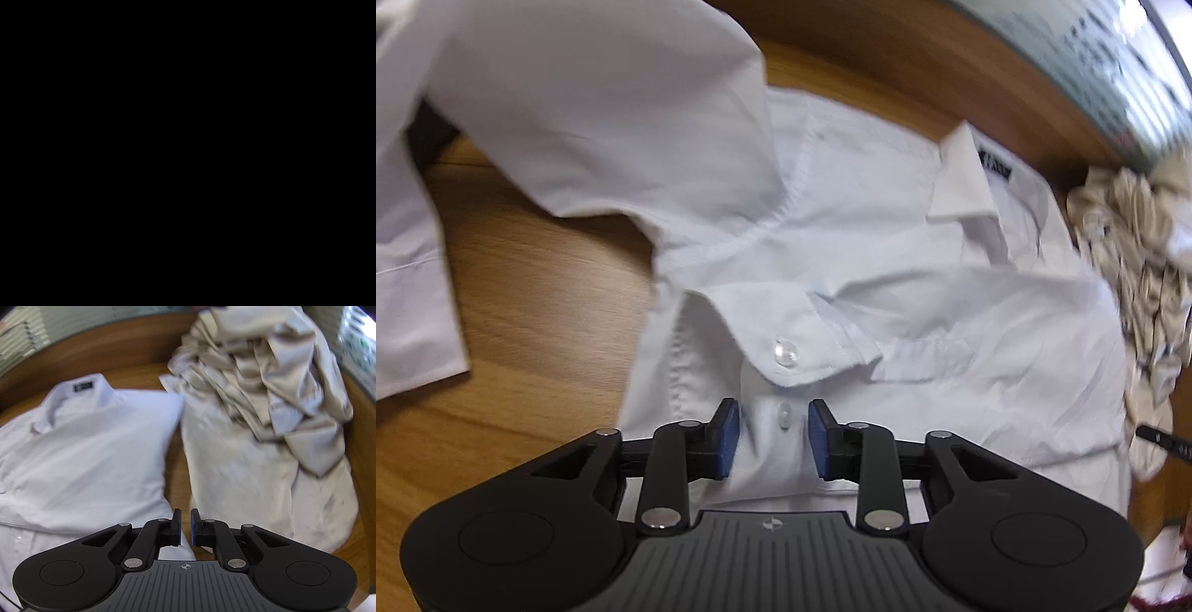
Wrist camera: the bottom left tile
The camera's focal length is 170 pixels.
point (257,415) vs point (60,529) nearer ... Point (60,529).
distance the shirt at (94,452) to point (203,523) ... 8 in.
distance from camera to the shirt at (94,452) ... 9 in.
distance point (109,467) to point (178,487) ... 3 in.
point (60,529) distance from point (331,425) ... 16 in.
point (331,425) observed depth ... 8 in.
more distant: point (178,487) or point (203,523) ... Point (178,487).
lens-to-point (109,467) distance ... 8 in.
